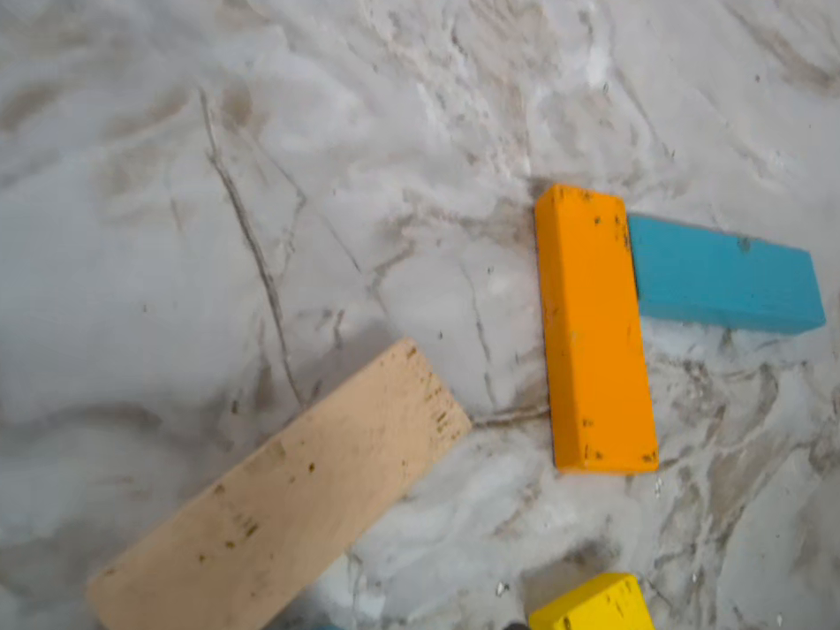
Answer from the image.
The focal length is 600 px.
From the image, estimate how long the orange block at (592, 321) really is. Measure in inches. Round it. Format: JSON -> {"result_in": 3}
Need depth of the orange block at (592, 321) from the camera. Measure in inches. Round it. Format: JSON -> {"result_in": 7}
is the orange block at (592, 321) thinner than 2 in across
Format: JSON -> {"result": true}
